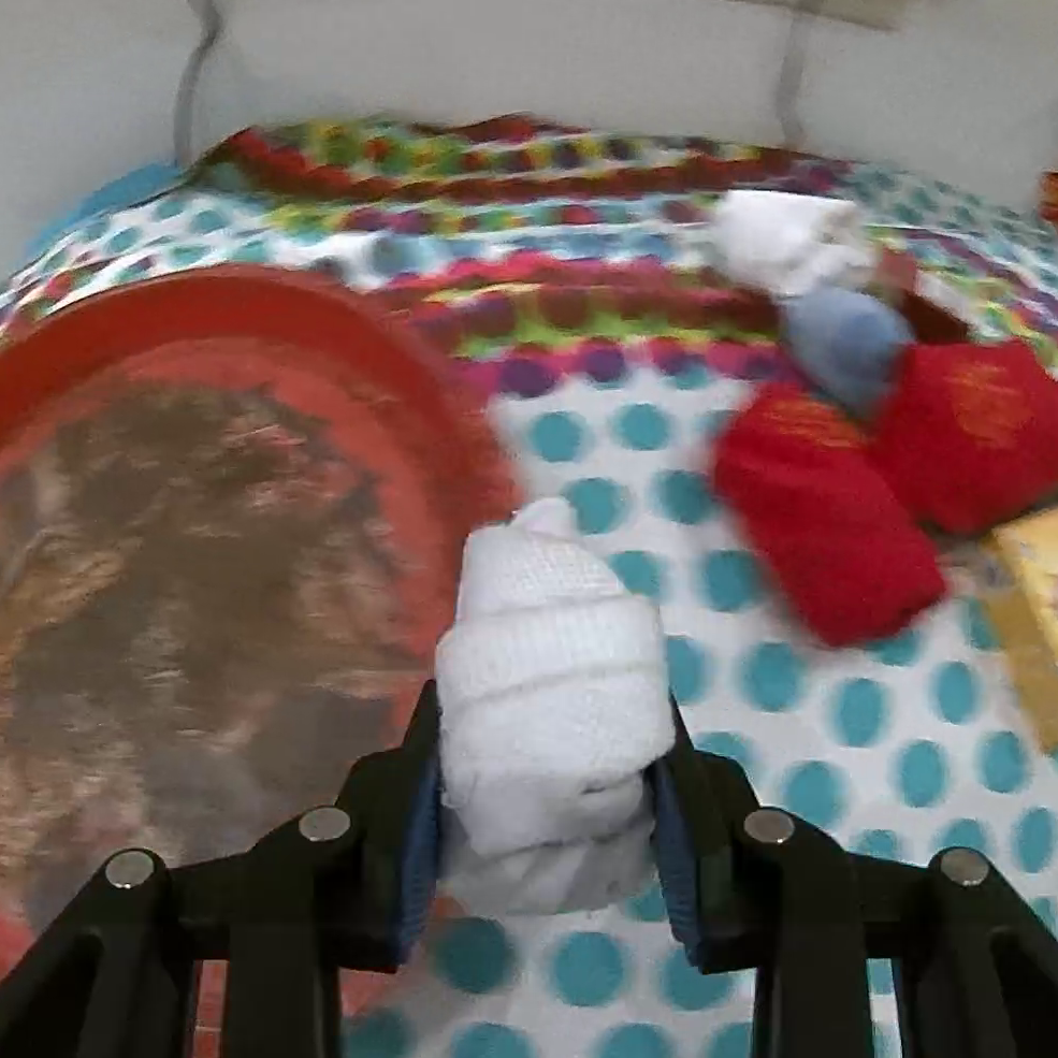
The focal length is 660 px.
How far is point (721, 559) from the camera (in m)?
0.23
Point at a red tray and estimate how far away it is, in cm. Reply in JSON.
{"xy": [26, 350], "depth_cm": 24.8}
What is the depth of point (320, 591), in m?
0.22
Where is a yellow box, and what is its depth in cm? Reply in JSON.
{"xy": [1057, 619], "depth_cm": 18.5}
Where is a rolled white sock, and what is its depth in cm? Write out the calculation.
Pixel: (552, 694)
Edge pixels: (441, 712), (671, 704)
Span in pixels = √((671 − 441)² + (712 − 704)²) = 230 px
Actual span ≈ 3.6 cm
Depth = focal length × actual span / span in pixels = 660 × 3.6 / 230 = 10.3 cm
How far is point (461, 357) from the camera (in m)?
0.28
